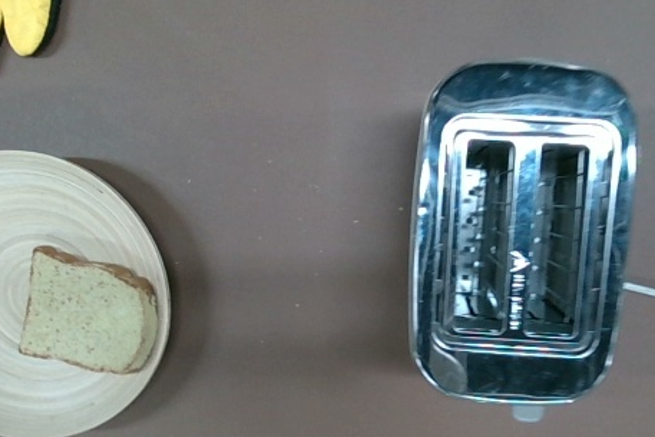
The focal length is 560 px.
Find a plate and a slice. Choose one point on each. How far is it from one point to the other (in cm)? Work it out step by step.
Plate: pixel (7, 204), depth: about 56.9 cm
Slice: pixel (91, 311), depth: about 58.3 cm
Difference across the image: about 13.8 cm
Depth difference = 58.3 - 56.9 = 1.4 cm
Straight-line distance = sqrt(difference across the image^2 + depth difference^2) = sqrt(13.8^2 + 1.4^2) = 13.9 cm
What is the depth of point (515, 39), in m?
0.546
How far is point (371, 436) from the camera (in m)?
0.604
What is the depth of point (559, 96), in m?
0.378
